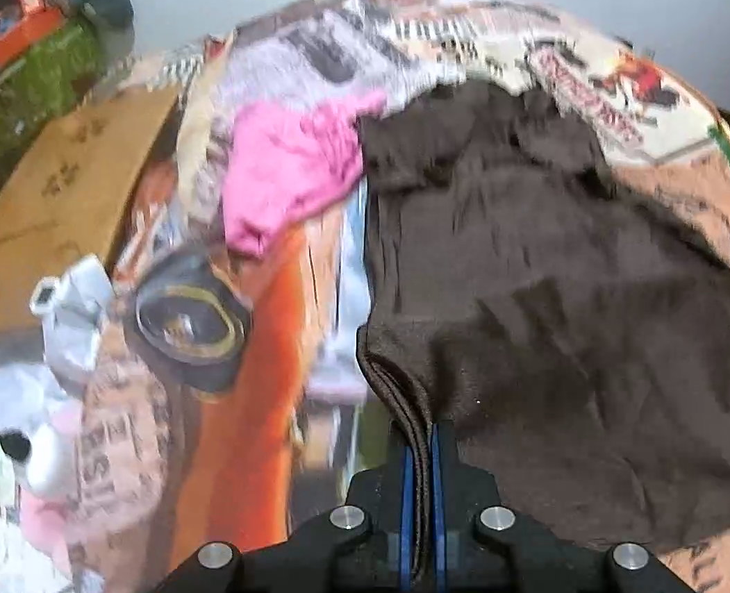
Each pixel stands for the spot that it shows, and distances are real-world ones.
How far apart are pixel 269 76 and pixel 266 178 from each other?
0.28 meters

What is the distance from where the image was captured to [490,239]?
27.0 cm

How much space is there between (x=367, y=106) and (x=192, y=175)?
8.59 inches

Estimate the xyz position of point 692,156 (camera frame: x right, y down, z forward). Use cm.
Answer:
(45.4, -21.3, 45.3)

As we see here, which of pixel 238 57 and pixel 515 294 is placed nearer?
pixel 515 294

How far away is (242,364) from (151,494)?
117 millimetres

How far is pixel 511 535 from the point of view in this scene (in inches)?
2.56

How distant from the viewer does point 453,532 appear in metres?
0.07

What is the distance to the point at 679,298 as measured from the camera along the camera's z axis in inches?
8.56

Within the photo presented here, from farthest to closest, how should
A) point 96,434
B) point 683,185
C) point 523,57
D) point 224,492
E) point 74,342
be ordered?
1. point 523,57
2. point 683,185
3. point 74,342
4. point 96,434
5. point 224,492

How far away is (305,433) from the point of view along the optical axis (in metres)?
0.19

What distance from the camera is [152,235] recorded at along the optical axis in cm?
50.1

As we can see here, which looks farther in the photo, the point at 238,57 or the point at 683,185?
the point at 238,57

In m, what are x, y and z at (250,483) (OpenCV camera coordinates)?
(-0.059, 0.090, 0.191)

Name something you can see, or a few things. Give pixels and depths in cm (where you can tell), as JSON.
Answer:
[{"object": "pink garment", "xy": [297, 165], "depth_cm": 46.1}, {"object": "cardboard sheet", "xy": [54, 207]}, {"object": "dark brown garment", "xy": [561, 311], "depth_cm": 20.5}, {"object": "printed orange cover", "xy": [228, 436], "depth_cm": 24.5}]

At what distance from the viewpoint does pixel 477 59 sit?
61.6 centimetres

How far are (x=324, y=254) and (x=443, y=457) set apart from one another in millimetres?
220

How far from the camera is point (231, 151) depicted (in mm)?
445
